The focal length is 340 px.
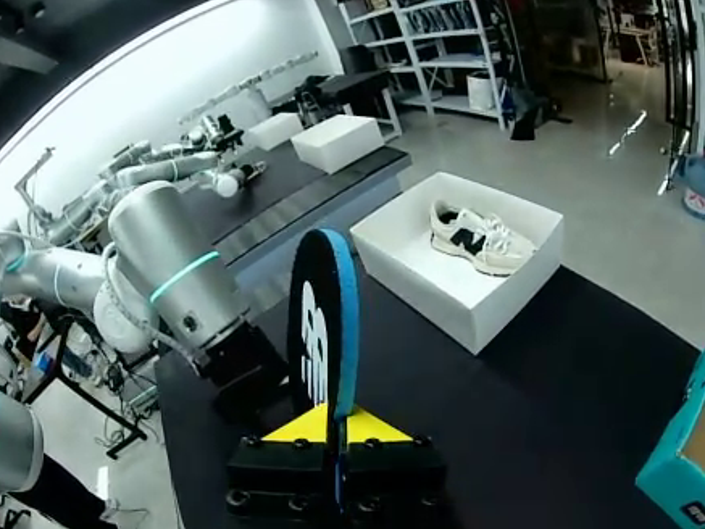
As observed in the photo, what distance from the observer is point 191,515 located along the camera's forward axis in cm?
49.1

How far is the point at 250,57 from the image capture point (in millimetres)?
3756

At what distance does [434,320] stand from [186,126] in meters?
4.229

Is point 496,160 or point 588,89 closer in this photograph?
point 496,160

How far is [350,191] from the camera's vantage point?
1.318 meters

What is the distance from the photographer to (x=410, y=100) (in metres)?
4.174

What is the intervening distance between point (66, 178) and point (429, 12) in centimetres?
472.7

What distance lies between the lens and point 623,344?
0.474 meters

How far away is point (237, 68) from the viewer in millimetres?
3740

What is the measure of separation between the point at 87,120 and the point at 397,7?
397.3 cm

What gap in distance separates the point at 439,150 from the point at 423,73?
1.564 metres

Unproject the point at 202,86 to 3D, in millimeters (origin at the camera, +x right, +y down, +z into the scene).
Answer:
(-1894, -2324, 3625)

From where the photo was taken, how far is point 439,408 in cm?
53.9

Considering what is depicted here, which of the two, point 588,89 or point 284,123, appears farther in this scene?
point 588,89

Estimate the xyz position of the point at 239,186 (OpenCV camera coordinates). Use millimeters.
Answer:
(-599, -423, 1711)

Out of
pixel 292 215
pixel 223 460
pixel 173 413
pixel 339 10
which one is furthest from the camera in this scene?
pixel 339 10

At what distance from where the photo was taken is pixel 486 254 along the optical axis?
71.1cm
